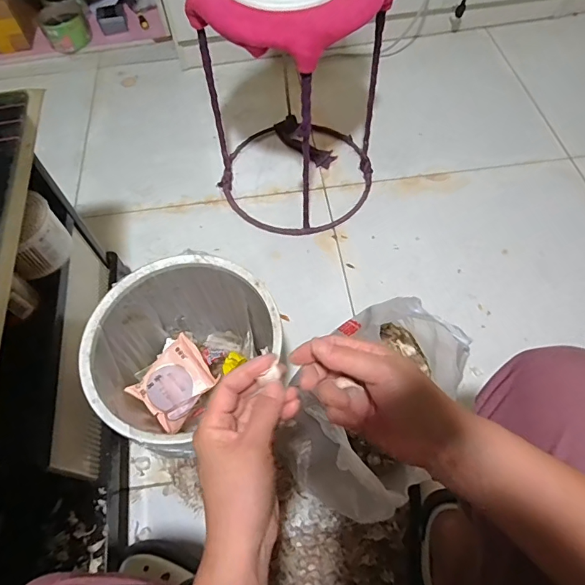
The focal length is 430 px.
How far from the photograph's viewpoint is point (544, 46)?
169.7cm

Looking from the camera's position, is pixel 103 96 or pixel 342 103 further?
pixel 342 103

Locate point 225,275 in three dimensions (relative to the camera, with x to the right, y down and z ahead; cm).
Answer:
(-9.9, -2.6, 62.4)

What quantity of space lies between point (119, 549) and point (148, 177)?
821 millimetres

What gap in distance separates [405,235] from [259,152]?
436mm

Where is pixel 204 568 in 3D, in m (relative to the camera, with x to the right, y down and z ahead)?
(-0.054, 0.168, 0.267)

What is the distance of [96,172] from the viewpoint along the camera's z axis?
1115mm

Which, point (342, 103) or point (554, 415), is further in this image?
point (342, 103)

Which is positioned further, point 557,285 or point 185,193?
point 185,193

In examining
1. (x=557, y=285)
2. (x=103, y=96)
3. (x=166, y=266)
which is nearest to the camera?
(x=166, y=266)

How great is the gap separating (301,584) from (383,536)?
0.477ft

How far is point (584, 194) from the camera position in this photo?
1.12 meters

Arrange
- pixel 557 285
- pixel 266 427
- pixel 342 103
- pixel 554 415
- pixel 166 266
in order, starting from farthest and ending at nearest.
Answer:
pixel 342 103 → pixel 557 285 → pixel 166 266 → pixel 554 415 → pixel 266 427

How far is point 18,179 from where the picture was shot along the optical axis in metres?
0.48

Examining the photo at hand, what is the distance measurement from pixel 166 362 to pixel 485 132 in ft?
3.78

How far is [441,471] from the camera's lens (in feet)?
0.99

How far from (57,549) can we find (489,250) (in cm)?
98.0

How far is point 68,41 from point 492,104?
4.523 feet

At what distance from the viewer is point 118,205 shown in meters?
1.06

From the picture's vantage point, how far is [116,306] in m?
0.60

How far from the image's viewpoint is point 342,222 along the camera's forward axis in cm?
99.7

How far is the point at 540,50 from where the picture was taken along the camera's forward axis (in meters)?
1.70

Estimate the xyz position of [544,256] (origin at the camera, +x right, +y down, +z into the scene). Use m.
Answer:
(0.568, -0.082, 0.991)
